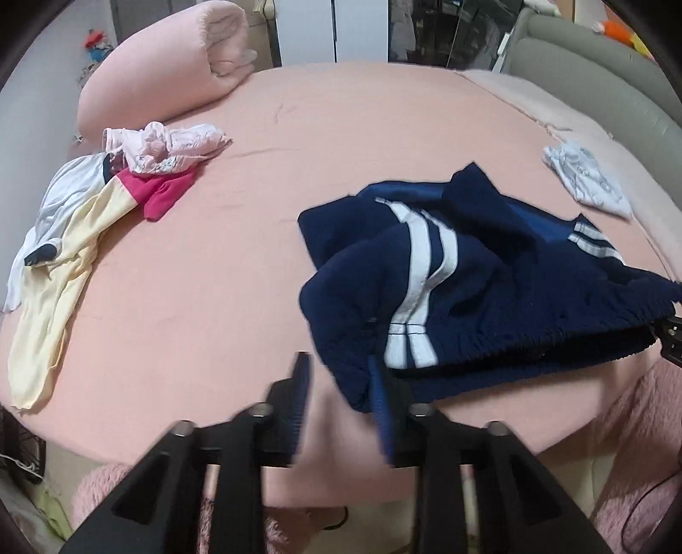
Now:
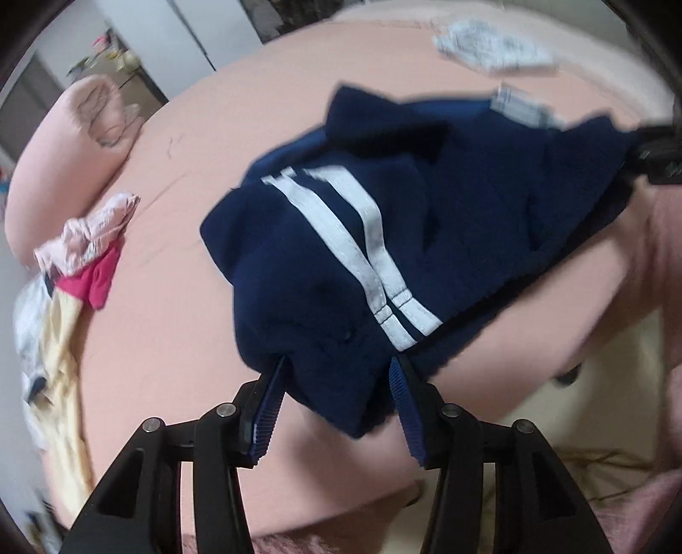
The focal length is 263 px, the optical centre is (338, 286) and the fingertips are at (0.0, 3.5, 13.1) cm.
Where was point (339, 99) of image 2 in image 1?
[465, 173]
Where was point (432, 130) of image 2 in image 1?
[520, 237]
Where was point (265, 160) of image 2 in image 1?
[382, 187]
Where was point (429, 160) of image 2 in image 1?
[504, 259]
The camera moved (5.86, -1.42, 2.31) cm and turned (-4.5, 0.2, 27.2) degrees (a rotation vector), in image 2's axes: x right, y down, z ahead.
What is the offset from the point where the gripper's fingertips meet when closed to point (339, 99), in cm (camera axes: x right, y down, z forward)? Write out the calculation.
Match in image 1: (465, 173)
Lens distortion: too large to triangulate
Depth by eye: about 16.3 cm
Right of the camera: about 0.1 cm
Down from the camera: about -14.2 cm
From the fingertips = (right, down, depth) - fingertips = (0.1, -14.2, 16.3) - (0.0, 3.5, 13.1) = (0.1, -17.7, 3.2) cm
Is that point where the fingertips would close? no
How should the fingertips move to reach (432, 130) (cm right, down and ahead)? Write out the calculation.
Match in image 1: (520, 237)
Lens distortion: too large to triangulate
Depth by eye: about 15.4 cm
Right of the camera: about 6.7 cm
Down from the camera: about -11.1 cm
From the fingertips = (right, down, depth) - fingertips = (6.7, -11.1, 15.4) - (0.0, 3.5, 13.1) = (6.7, -14.6, 2.3) cm
Is that point where the fingertips would close? no
